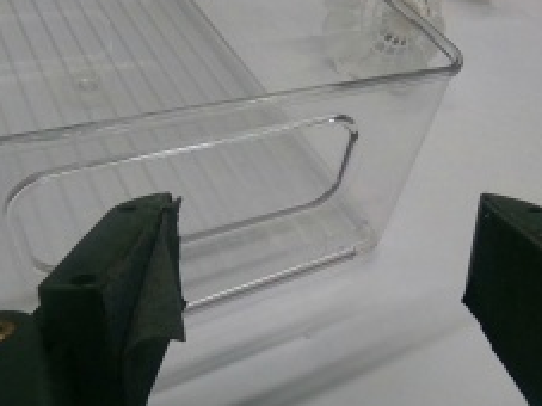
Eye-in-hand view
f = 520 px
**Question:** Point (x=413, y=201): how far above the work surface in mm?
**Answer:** It's 0 mm up.

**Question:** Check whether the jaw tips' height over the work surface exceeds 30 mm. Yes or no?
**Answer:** yes

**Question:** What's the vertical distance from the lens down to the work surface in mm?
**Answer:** It's 147 mm up.

